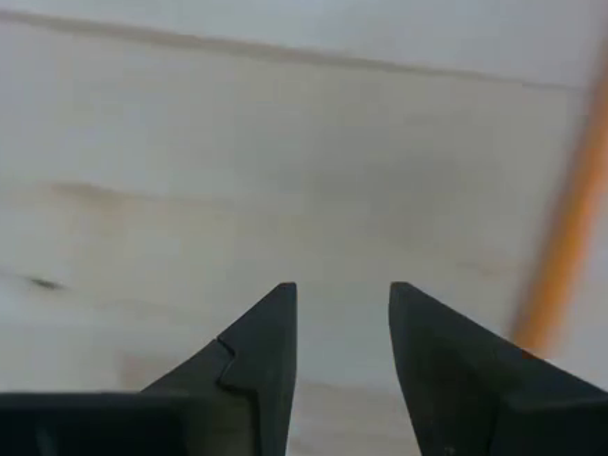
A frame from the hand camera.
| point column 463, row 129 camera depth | 4.5 inches |
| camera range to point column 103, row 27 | 4.6 inches |
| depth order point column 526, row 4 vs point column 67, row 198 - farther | point column 67, row 198 |
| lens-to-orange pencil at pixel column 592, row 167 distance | 4.5 inches |
